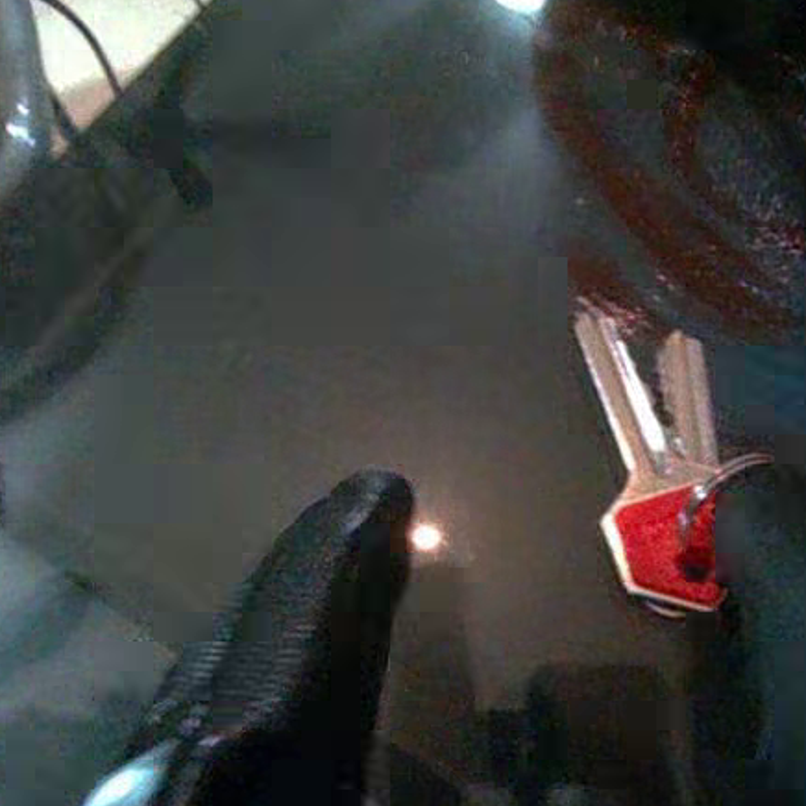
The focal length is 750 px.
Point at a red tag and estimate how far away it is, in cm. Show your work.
Location: (670, 572)
Edges: (654, 495), (673, 605)
Apparent size = √((673 − 654)² + (605 − 495)²) = 112 px
Real size ≈ 1.7 cm
Depth = focal length × real size / apparent size = 750 × 1.7 / 112 = 11.4 cm
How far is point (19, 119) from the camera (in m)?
0.187
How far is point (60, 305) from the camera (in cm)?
16.4
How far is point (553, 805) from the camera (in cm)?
11.2
